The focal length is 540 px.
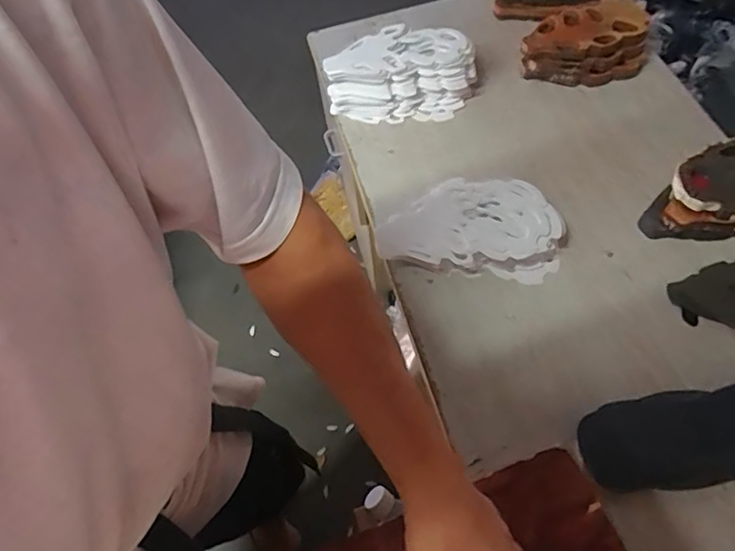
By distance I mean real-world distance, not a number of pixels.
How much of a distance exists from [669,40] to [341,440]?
1.532 meters

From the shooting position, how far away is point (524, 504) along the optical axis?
1.618ft

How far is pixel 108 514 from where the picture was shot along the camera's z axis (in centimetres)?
35.5

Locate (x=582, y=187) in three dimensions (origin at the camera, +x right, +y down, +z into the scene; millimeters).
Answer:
(321, -131, 801)

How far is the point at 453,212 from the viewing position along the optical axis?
741 millimetres

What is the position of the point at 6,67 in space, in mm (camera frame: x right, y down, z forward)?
(-143, -82, 213)

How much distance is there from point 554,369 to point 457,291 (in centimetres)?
16.2

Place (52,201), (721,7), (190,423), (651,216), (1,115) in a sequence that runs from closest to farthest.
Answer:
(1,115)
(52,201)
(190,423)
(651,216)
(721,7)

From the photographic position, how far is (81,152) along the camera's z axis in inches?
9.92

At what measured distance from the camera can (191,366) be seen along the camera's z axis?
0.390m

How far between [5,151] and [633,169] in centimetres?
82.2

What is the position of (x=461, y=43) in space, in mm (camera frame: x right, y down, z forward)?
(152, -373, 864)

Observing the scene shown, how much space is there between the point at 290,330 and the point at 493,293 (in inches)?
16.25

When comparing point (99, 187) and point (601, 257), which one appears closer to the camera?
point (99, 187)

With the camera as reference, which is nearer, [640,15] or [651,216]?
[651,216]

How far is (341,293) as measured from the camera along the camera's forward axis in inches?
14.62

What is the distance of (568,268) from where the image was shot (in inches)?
29.67

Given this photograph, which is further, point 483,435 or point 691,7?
point 691,7

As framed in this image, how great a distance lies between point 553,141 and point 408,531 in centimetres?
67.5

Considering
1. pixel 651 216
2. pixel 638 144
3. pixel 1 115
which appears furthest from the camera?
pixel 638 144

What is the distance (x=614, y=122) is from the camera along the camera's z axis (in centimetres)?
88.1

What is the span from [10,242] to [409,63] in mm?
742

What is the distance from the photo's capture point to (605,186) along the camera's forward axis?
798 mm
